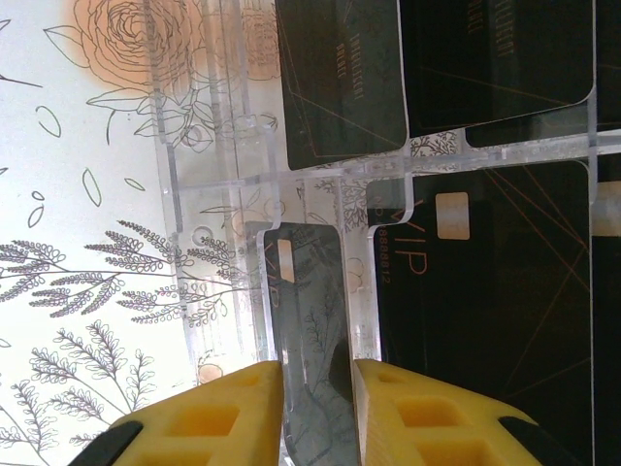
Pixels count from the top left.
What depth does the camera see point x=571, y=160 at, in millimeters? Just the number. 71
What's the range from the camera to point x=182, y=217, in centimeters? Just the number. 13.8
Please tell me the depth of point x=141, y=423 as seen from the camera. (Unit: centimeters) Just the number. 6.3
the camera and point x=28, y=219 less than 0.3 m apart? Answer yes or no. Yes.
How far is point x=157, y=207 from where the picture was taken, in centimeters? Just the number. 13.6
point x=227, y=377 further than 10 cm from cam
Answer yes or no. No.
